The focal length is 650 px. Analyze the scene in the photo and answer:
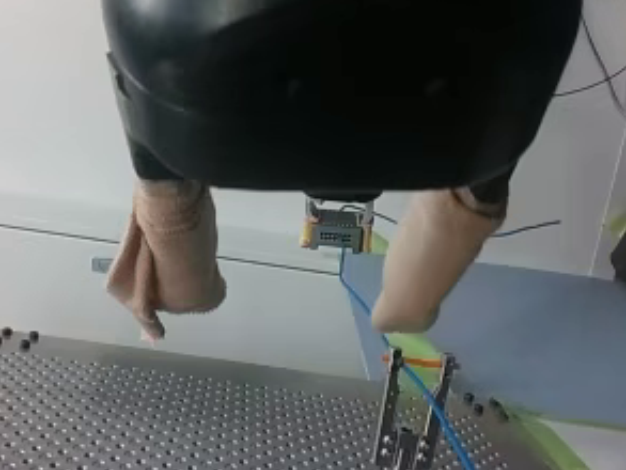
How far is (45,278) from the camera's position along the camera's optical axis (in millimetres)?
1137

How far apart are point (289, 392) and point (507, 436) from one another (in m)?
0.229

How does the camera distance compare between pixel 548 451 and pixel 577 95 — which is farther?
pixel 577 95

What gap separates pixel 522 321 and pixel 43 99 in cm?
99.3

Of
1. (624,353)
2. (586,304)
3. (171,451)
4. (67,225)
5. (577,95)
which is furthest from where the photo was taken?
(577,95)

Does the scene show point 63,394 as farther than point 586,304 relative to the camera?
No

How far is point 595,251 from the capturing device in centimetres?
147.1

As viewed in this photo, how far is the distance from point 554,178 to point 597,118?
154 millimetres

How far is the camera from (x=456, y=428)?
67.6 cm

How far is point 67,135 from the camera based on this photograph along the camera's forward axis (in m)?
1.290

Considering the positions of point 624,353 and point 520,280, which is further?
point 520,280

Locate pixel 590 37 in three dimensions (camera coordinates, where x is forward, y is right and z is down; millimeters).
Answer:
(1419, 579, -413)

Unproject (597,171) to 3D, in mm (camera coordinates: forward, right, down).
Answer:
(1459, 612, -135)

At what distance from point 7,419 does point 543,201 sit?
1215mm

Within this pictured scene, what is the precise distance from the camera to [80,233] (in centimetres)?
113.5

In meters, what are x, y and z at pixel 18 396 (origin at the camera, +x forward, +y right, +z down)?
(0.561, -0.263, 0.144)

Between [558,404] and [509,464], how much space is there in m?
0.248

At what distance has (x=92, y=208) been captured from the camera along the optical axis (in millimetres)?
1310

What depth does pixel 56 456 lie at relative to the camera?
480 millimetres

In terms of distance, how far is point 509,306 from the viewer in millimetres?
1167

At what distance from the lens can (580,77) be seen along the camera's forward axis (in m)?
1.425

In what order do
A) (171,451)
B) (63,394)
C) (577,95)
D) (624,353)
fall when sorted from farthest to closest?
(577,95), (624,353), (63,394), (171,451)

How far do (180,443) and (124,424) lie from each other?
55 millimetres
